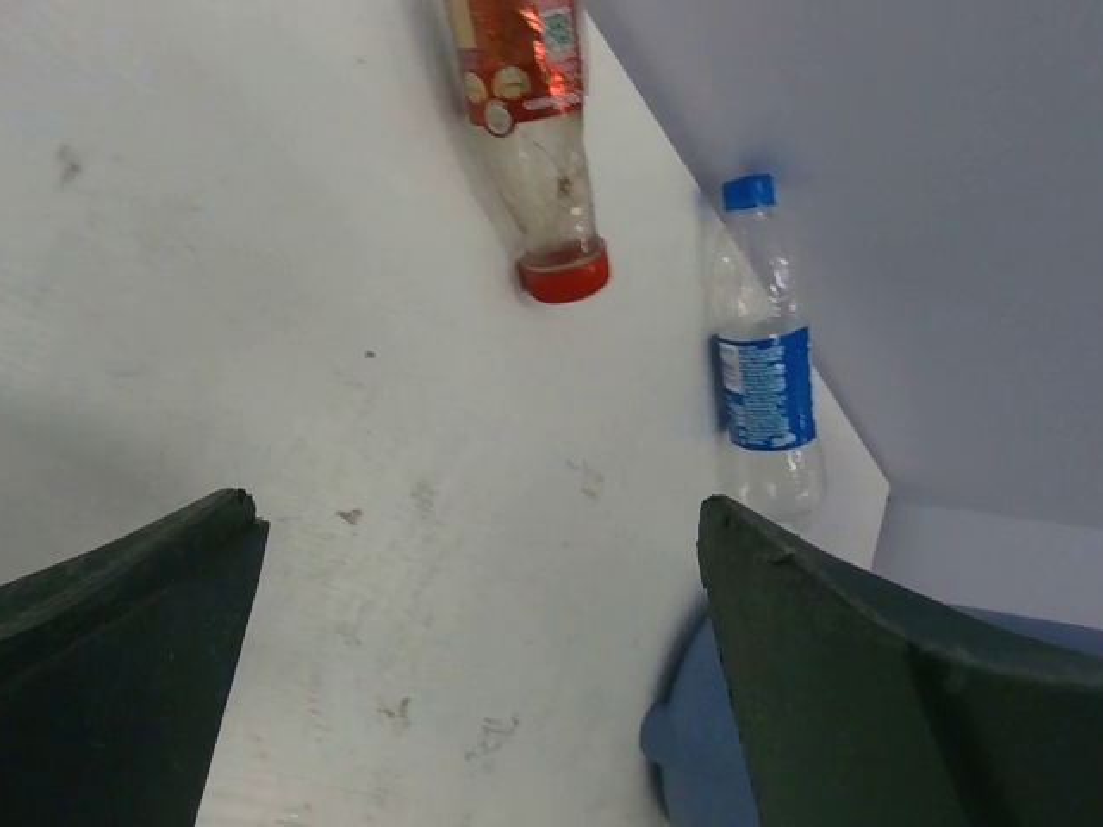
Suppose a cable pulls the red cap at [557, 285] and the bottle at [771, 457] toward the lens at the same speed. Does the bottle at [771, 457] arrive first? Answer: no
If this photo were flipped horizontally, left to right, would the red cap at [557, 285] be on the right or left side of the bottle at [771, 457]? Answer: right
If you spun the picture half a turn, which of the red cap at [557, 285] or the bottle at [771, 457] would sit higher in the frame? Answer: the bottle
